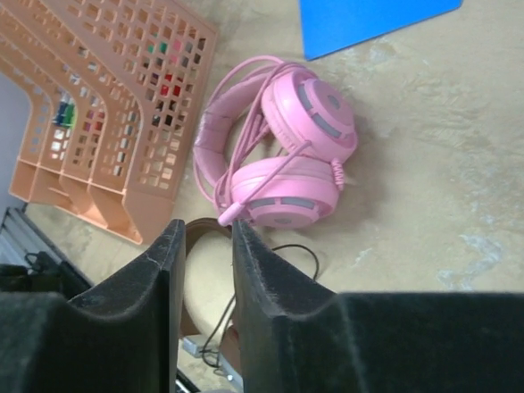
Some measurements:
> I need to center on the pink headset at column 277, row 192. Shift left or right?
Right
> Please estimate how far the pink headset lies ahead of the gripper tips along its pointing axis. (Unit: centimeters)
Around 12.4 centimetres
